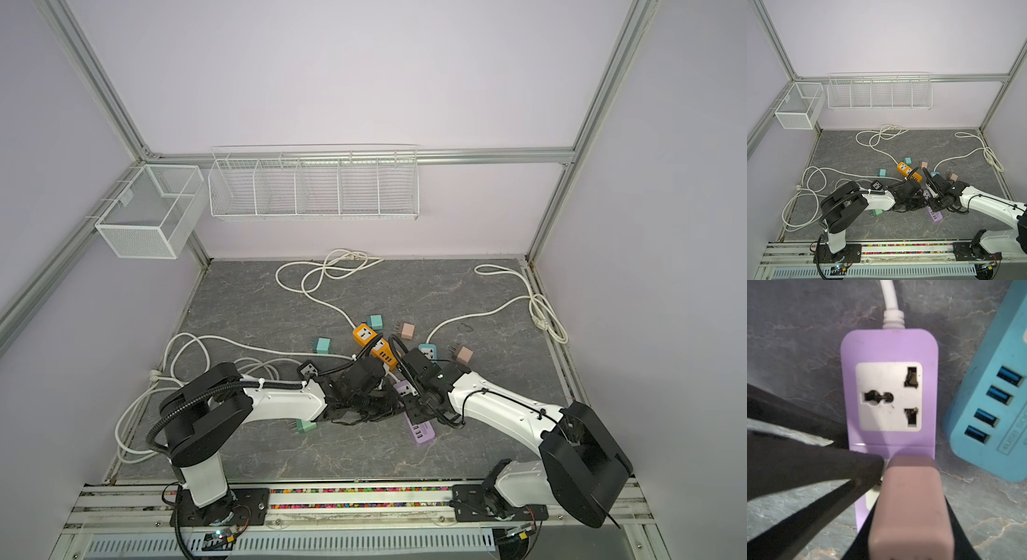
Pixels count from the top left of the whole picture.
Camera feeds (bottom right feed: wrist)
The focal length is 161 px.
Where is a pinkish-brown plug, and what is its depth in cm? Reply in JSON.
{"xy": [911, 501], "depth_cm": 6.0}
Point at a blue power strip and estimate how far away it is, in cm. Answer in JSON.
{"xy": [1025, 397], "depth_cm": 7.9}
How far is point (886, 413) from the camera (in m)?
0.085
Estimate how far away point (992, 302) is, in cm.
9.7
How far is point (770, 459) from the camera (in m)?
0.047
